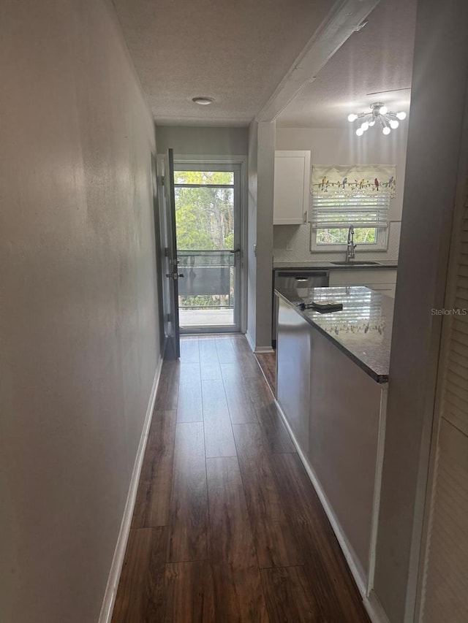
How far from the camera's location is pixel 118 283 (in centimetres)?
187

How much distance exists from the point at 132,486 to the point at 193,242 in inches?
130

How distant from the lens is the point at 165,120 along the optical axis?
162 inches

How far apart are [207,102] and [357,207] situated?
2.31 m

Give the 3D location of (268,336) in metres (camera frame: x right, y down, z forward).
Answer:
(0.36, 0.27, 4.29)

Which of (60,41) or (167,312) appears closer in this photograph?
(60,41)

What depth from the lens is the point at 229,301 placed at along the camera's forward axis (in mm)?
5086

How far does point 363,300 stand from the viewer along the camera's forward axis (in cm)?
253

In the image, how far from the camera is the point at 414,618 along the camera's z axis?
1224 mm

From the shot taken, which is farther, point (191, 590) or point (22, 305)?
point (191, 590)

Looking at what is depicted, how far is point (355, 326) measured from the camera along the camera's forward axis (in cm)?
193

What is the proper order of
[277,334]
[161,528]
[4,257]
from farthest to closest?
[277,334] > [161,528] > [4,257]

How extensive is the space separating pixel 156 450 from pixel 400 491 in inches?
64.3

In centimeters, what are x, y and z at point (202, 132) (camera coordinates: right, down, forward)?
(-34, -199, 446)

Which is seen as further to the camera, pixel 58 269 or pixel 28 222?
pixel 58 269

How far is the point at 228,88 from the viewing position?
10.1ft

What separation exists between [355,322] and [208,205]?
3.21 meters

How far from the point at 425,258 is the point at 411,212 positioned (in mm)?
156

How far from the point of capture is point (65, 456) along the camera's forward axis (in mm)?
1028

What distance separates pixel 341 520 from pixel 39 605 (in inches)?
51.6

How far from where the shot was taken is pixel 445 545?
1077 millimetres

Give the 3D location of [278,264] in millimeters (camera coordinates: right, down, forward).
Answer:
(527, -566, 4781)

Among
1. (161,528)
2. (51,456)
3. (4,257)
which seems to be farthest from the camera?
(161,528)
